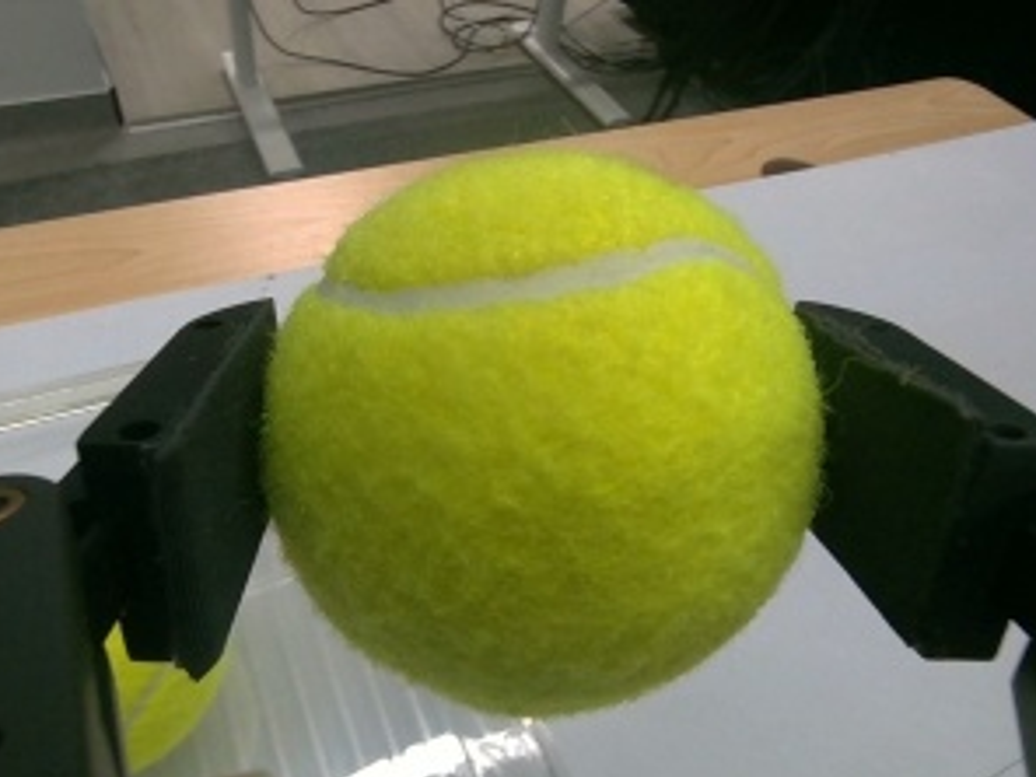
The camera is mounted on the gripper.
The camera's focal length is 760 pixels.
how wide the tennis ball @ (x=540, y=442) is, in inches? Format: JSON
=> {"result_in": 2.6}
